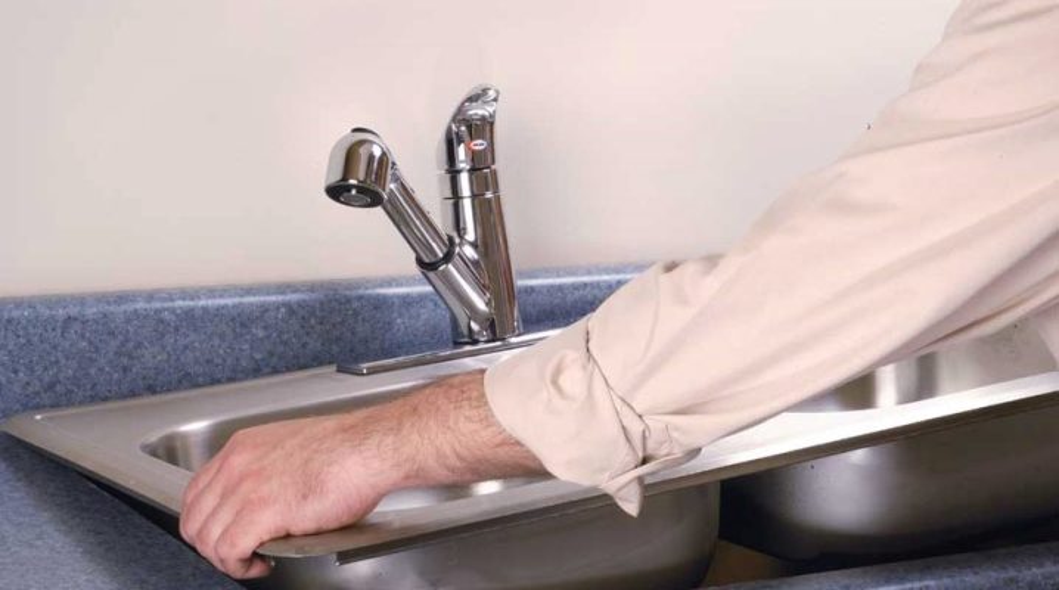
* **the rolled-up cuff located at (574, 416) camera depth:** 4.7 feet
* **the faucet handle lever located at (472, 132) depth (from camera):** 6.6 feet
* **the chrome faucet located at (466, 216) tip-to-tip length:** 0.8 feet
